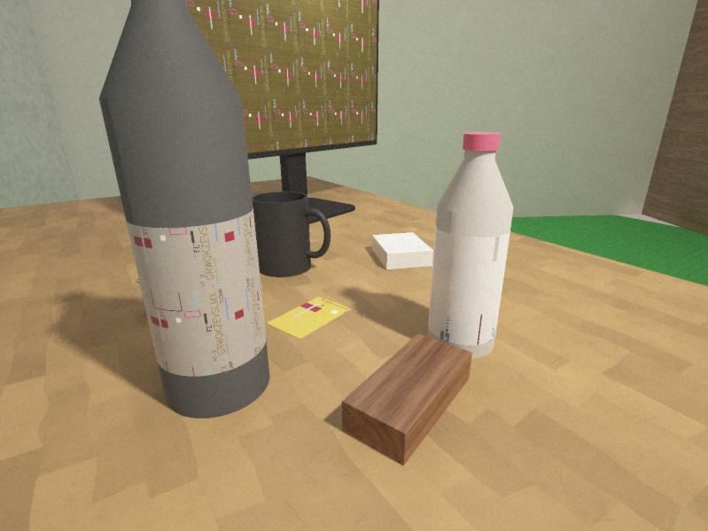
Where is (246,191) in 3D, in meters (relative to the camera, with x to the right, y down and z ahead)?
(-0.077, -0.053, 0.286)

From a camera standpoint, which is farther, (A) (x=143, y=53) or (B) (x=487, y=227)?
(B) (x=487, y=227)

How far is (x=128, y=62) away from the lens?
0.231m

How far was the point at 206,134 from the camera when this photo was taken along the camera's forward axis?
0.807ft

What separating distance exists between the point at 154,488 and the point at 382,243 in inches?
17.69

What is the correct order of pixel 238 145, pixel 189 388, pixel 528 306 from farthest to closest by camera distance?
1. pixel 528 306
2. pixel 189 388
3. pixel 238 145

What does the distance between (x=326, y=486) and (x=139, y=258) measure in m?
0.196

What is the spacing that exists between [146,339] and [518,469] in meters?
0.368

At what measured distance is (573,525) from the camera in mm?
231

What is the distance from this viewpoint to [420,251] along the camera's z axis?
59.6cm

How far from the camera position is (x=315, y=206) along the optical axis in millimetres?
941

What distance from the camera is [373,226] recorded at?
81.8 centimetres

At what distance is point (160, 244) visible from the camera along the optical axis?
10.24 inches

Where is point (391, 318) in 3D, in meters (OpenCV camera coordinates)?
(0.043, 0.061, 0.459)

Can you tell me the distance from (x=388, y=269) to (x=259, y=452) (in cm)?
36.0

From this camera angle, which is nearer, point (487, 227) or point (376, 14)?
point (487, 227)

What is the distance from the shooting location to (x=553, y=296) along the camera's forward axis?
510mm
